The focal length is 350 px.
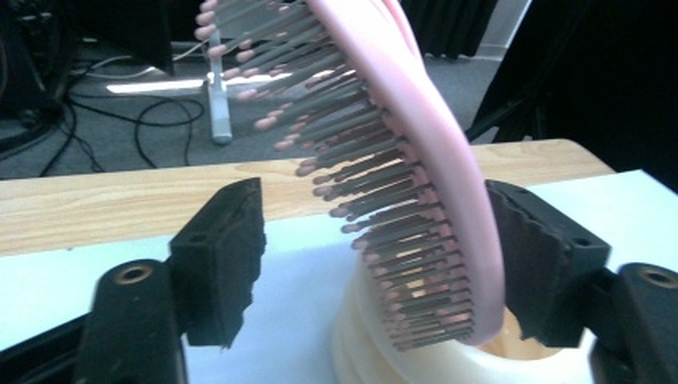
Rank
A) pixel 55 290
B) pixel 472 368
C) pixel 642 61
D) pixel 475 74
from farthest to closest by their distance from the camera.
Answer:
pixel 475 74
pixel 642 61
pixel 55 290
pixel 472 368

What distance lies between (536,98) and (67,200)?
1408 millimetres

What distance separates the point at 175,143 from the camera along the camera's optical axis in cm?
127.1

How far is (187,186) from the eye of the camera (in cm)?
31.0

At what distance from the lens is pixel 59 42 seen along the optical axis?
135.6cm

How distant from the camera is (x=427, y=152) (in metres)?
0.061

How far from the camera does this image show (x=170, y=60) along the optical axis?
1345 mm

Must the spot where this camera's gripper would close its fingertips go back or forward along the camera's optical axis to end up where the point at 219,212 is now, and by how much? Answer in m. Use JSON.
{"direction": "back", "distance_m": 0.030}

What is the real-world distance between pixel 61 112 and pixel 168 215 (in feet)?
4.407

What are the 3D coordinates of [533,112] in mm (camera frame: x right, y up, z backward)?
(732, 301, -1303)

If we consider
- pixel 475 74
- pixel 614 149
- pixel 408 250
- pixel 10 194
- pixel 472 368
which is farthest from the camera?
pixel 475 74

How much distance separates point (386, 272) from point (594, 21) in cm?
135.0

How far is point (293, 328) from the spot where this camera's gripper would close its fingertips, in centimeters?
13.1

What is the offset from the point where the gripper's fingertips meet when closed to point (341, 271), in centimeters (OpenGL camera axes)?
(-0.8, -4.9, -13.6)

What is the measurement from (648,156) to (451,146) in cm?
127.4

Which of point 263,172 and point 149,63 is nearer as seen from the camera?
point 263,172

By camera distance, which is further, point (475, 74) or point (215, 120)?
point (475, 74)

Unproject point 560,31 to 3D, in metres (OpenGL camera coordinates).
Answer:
(0.710, 0.518, -1.105)

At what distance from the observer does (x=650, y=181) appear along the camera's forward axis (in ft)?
1.374

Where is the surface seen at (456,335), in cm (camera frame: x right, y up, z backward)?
(2.9, -3.5, -8.6)

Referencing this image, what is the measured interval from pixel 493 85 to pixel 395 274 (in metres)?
1.437

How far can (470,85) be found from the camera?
2160 mm

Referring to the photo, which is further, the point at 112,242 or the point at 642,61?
the point at 642,61

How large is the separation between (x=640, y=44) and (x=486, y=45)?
155.9 cm

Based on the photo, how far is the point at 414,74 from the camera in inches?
2.31

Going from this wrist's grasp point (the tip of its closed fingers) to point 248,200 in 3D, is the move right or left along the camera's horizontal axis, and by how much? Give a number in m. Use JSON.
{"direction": "left", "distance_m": 0.033}

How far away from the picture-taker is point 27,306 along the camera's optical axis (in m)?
0.194
